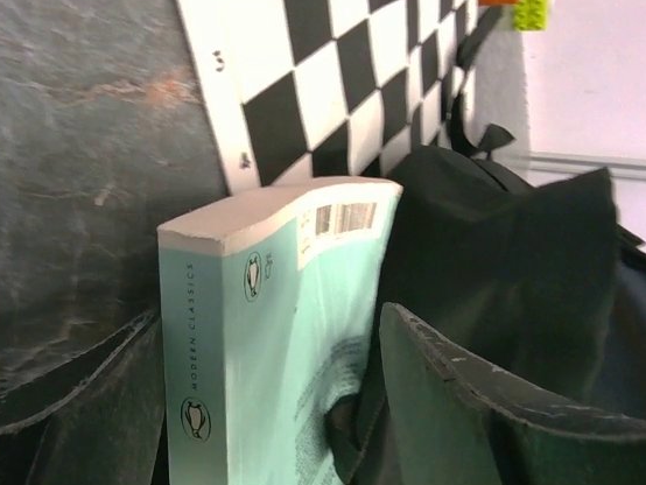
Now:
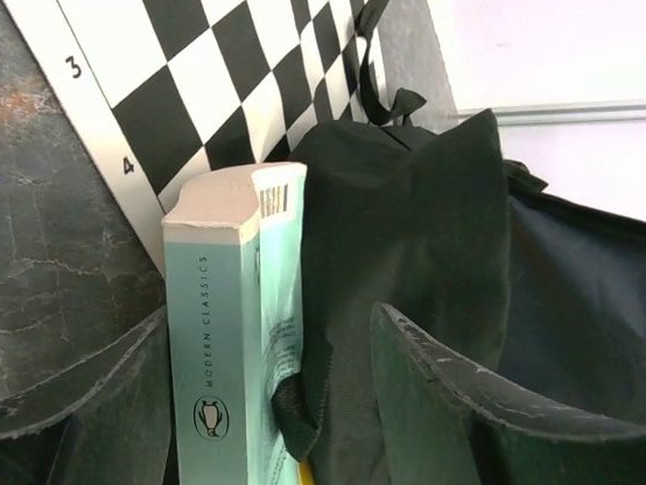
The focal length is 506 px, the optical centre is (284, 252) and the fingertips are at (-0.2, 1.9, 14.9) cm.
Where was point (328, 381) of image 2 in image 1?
[381, 405]
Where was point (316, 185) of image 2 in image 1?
[411, 209]
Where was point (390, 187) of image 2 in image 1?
[489, 224]
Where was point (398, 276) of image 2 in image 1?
[481, 315]
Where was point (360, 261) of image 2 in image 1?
[448, 290]
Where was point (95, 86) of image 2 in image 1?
[232, 82]
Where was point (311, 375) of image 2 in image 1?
[369, 396]
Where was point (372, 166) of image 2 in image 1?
[470, 199]
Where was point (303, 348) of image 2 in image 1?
[367, 367]
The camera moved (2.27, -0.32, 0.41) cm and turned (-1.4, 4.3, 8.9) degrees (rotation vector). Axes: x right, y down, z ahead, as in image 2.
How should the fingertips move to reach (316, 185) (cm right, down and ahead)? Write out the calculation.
Match in image 1: (411, 209)
Lens distortion: small
With the camera's turn undone = (411, 209) rotated by (1.4, -4.3, -8.9) degrees = (363, 181)
Shift in x = 363 - 316 = 47 px
Pixels from centre = 363 - 284 = 79 px
Depth = (focal length · move right - pixels from centre · move ahead) / shift = (506 · 2.27 - 79 · 0.41) / 47 = (1148.62 - 32.39) / 47 = 1116.23 / 47 = 23.7 cm
Right of the camera = (x - centre x) · depth / focal length = (316 - 284) · 23.7 / 506 = 1.5 cm
Down from the camera = (y - centre y) · depth / focal length = (185 - 252) · 23.7 / 506 = -3.1 cm
Offset = (right, down, depth) - fingertips = (1.5, -3.1, 23.7) - (-0.2, 1.9, 14.9) = (1.7, -5.0, 8.8) cm
Is that point where the fingertips would close? no
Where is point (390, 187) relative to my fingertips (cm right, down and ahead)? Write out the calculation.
Match in image 1: (489, 224)
Lens distortion: small
With the camera's turn undone = (489, 224) rotated by (1.4, -4.3, -8.9) degrees = (439, 185)
Shift in x = 439 - 390 = 49 px
Pixels from centre = 439 - 284 = 155 px
Depth = (focal length · move right - pixels from centre · move ahead) / shift = (506 · 2.27 - 155 · 0.41) / 49 = (1148.62 - 63.55) / 49 = 1085.07 / 49 = 22.1 cm
Right of the camera = (x - centre x) · depth / focal length = (390 - 284) · 22.1 / 506 = 4.6 cm
Down from the camera = (y - centre y) · depth / focal length = (187 - 252) · 22.1 / 506 = -2.8 cm
Offset = (right, down, depth) - fingertips = (4.6, -2.8, 22.1) - (-0.2, 1.9, 14.9) = (4.8, -4.7, 7.2) cm
Is that point where the fingertips would close? no
